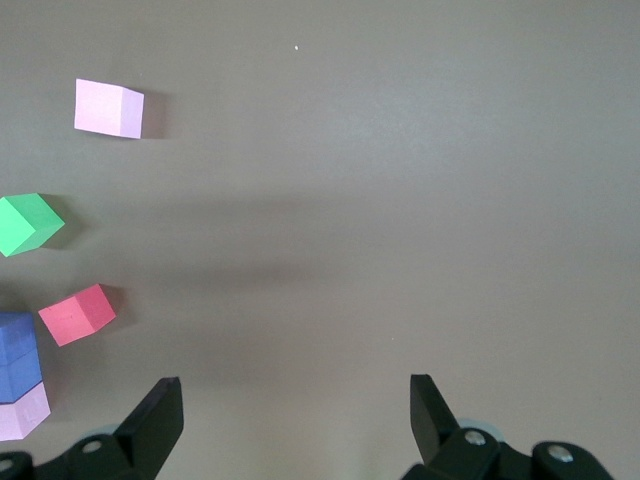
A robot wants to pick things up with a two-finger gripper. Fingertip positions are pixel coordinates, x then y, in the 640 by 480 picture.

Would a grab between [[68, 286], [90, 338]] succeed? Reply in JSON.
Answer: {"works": true}

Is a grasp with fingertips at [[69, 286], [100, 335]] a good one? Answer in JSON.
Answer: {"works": true}

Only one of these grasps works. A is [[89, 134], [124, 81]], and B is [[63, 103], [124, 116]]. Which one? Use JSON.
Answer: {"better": "A", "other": "finger_hits_object"}

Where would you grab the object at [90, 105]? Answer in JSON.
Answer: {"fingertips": [[109, 141], [114, 79]]}

